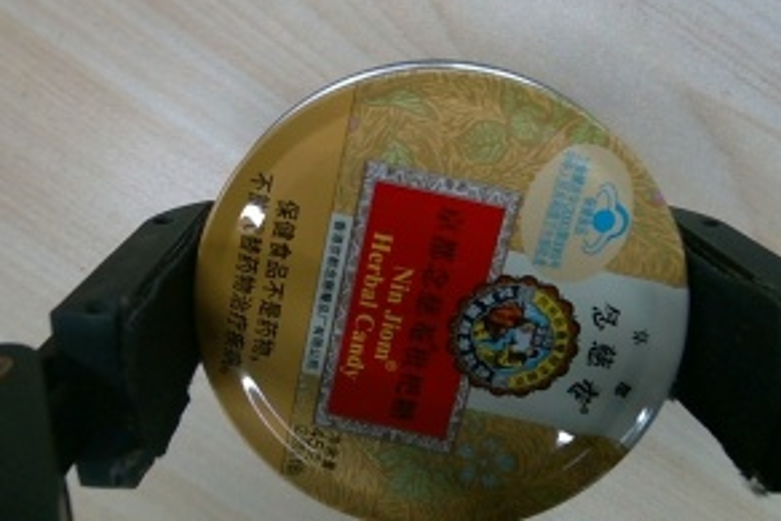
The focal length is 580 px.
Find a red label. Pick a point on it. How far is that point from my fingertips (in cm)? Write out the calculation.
Where the fingertips would meet: pixel (419, 233), depth ≈ 11.2 cm
Red label: pixel (431, 233), depth ≈ 6.9 cm
Ahead = object depth − fingertip depth = 6.9 − 11.2 = -4.3 cm
Right of the fingertips ≈ -0.2 cm
Down from the fingertips ≈ -0.2 cm
Distance = √(ahead² + right² + down²) = √((-4.3)² + (-0.2)² + (-0.2)²) = 4.3 cm
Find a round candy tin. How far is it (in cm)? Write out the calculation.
Position in the image: (442, 297)
Edge pixels: (199, 289), (686, 289)
Apparent size = 686 − 199 = 487 px
Physical size ≈ 6.1 cm
Depth = focal length × physical size / apparent size = 580 × 6.1 / 487 = 7.3 cm
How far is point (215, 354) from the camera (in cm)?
7.5
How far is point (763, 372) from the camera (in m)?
0.07
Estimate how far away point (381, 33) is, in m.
0.13
